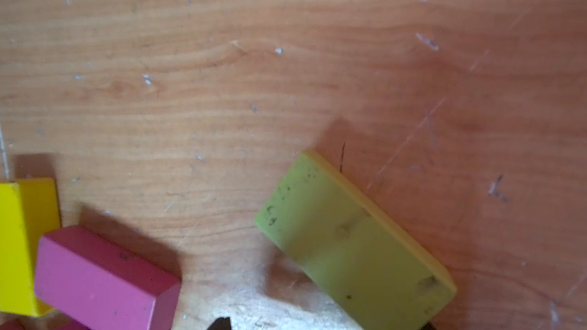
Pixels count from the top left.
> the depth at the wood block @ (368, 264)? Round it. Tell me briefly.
8 cm from the camera.
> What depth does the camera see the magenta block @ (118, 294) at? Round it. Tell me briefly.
I'd say 11 cm.
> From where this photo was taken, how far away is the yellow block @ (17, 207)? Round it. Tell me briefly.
That's 12 cm.
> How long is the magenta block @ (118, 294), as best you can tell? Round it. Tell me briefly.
Roughly 6 cm at its longest.
